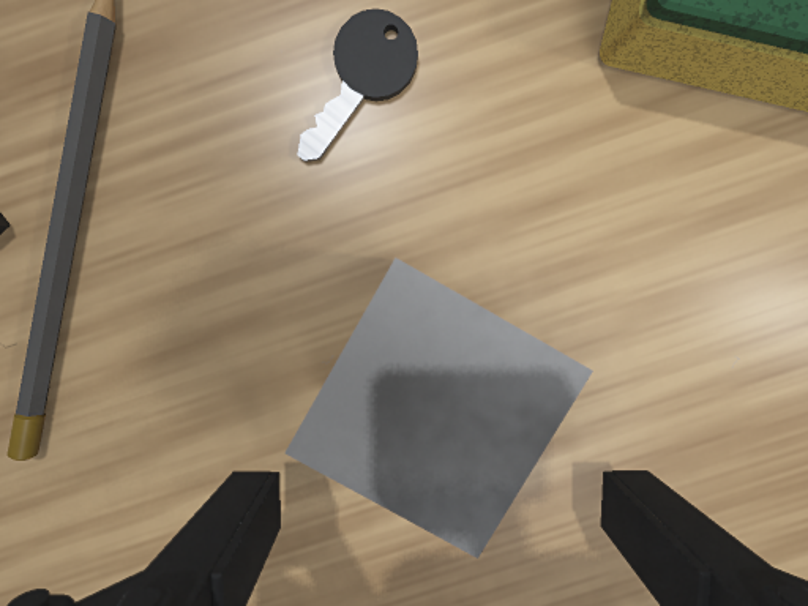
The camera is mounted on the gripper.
The pencil at pixel (63, 229) lies ahead of the gripper tips, along the gripper axis, by 2.6 cm.
The gap from the gripper tips to the block at pixel (437, 409) is around 3.0 cm.
Depth aside, aligning with the pencil at pixel (63, 229) needs a move of 10.3 cm to the left and 6.4 cm up.
The separation between the fingertips and the key at pixel (363, 73) measures 11.2 cm.
To center on the spot at pixel (188, 488), the arm must translate left.
The spot at pixel (89, 425) is located 10.8 cm from the end effector's fingertips.
The remaining forward travel before the fingers are even with the spot at pixel (306, 341) is 3.2 cm.
